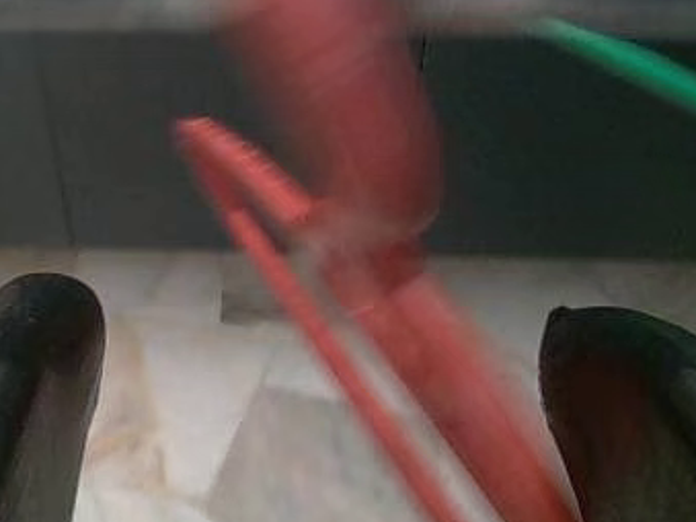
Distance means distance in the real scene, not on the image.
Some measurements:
Can you measure the point at (132, 438) to the point at (181, 506)? A rough figure will do. Close to 12 cm.
Any idea how far the point at (72, 124) is from the point at (66, 179)? A rough figure will do. They're about 8 cm apart.
The point at (66, 179) is less than 130 cm from camera, true? Write 1 for yes and 0 for no. 1
need distance the point at (194, 451) to the point at (265, 407)
A rough figure will do. The distance is about 11 cm.
which of the point at (181, 506) and the point at (559, 323) does the camera see from farther away The point at (181, 506) is deeper.
